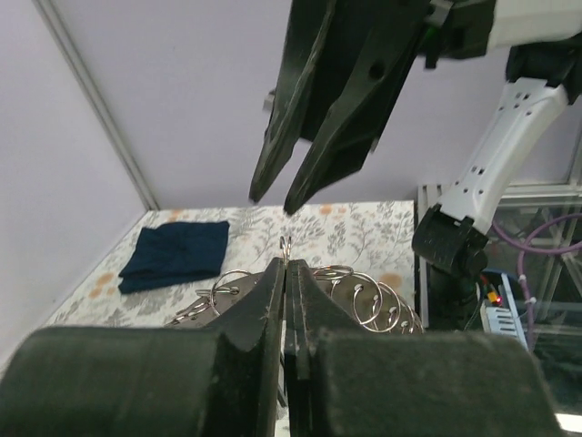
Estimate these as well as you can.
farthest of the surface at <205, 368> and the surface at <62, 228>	surface at <62, 228>
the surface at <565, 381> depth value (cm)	41.3
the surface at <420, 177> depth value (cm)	79.2
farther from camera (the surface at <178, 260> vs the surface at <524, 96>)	surface at <178, 260>
